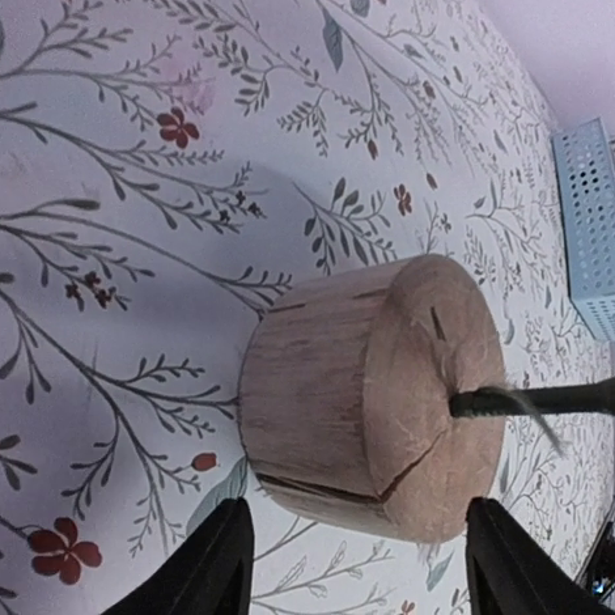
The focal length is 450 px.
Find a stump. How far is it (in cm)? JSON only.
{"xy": [363, 393], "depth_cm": 10.6}
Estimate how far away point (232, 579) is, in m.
0.079
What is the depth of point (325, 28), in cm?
19.7
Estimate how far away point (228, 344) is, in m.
0.134
